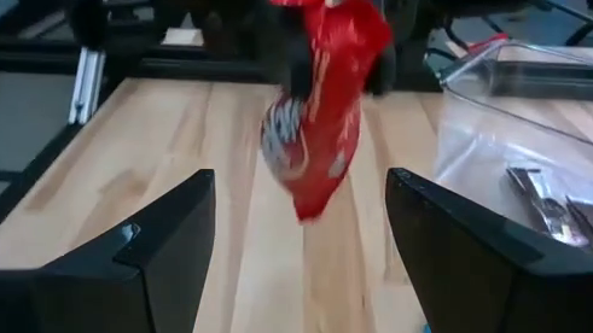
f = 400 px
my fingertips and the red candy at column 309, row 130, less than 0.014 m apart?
No.
